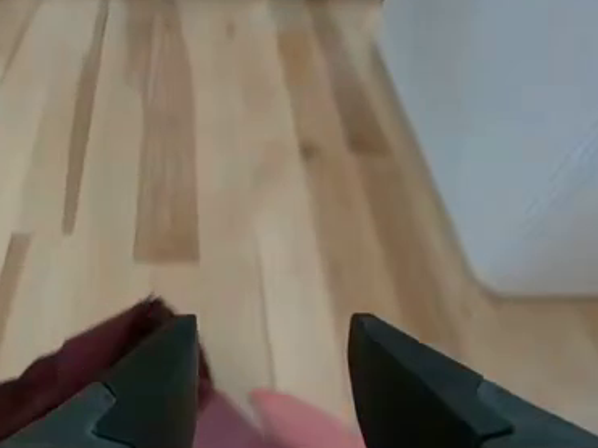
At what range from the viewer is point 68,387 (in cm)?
24.6

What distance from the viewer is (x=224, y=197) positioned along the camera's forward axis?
0.40 metres

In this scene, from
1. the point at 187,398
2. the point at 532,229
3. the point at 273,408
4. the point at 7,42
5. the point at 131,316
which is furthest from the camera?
the point at 7,42

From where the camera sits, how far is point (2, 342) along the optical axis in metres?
0.29

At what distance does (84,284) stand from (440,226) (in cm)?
26.9

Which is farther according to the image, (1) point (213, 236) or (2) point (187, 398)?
(1) point (213, 236)

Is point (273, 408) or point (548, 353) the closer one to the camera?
point (273, 408)

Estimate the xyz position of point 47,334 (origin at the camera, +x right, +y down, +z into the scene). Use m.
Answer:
(-0.155, 0.068, 0.301)

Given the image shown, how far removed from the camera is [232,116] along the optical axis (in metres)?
0.47

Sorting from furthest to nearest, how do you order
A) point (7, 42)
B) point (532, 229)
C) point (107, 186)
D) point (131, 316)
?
1. point (7, 42)
2. point (107, 186)
3. point (532, 229)
4. point (131, 316)

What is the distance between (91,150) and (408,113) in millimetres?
285

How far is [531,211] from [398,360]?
26.9cm

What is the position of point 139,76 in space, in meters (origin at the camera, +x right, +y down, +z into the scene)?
(-0.151, -0.140, 0.483)

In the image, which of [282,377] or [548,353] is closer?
[282,377]

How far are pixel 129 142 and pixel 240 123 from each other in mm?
99

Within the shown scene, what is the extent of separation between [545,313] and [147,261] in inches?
10.92

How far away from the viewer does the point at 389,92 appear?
529 millimetres

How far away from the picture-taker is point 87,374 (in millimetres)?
253

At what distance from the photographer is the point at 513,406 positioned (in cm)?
7.0

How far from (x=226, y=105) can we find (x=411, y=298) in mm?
238

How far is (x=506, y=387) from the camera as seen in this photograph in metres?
0.34

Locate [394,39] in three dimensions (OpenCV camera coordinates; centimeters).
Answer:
(8.9, -17.8, 53.1)

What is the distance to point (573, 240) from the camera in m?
0.33
